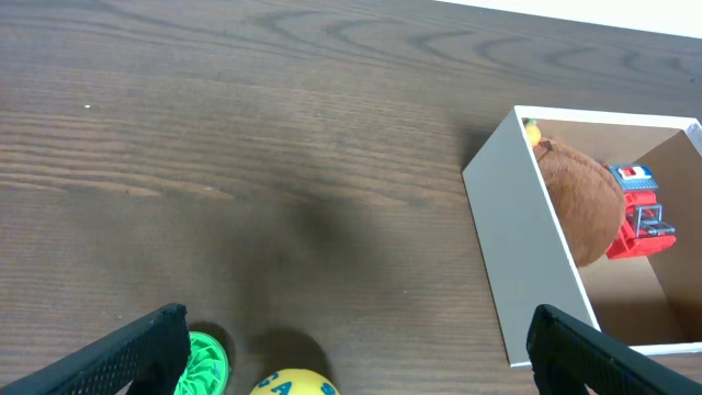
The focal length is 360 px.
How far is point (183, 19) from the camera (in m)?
0.414
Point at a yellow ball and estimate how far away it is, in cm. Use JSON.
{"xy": [532, 130], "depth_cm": 29.7}
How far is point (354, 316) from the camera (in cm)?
28.4
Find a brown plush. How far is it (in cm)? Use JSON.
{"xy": [586, 193], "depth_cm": 27.4}
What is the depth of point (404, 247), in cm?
32.1
